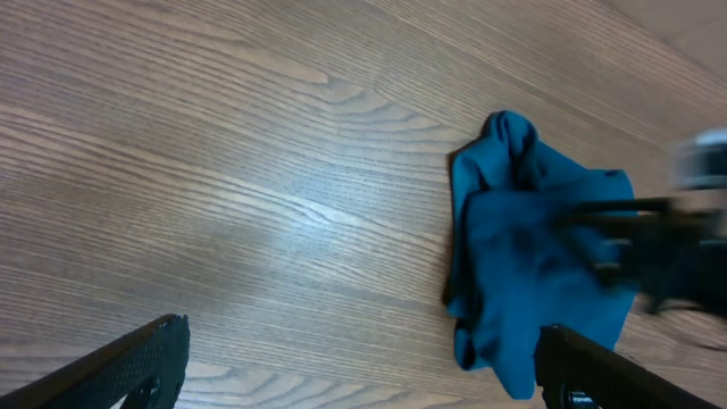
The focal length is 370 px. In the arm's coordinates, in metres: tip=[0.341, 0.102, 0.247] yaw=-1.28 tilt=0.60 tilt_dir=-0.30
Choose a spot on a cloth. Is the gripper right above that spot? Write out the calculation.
Cloth: pixel (524, 285)
Spot straight below the gripper: (263, 250)
Offset right in the image: about 0.245 m
Offset up in the image: about -0.037 m
Image right, in the arm's axes = (cos(yaw), sin(yaw)) = (cos(-1.28), sin(-1.28)) = (0.287, -0.958)
Image up, in the arm's axes = (-sin(yaw), cos(yaw)) = (0.958, 0.287)
Move = offset right * image right + offset up * image up = 0.245 * (0.287, -0.958) + (-0.037) * (0.958, 0.287) = (0.035, -0.245) m
Goal = tip + move = (0.341, 0.102) + (0.035, -0.245) = (0.376, -0.143) m
Distance to move = sqrt(0.035^2 + (-0.245)^2) = 0.247 m
Lined up (within 0.02 m)? 0.247 >= 0.02, so no
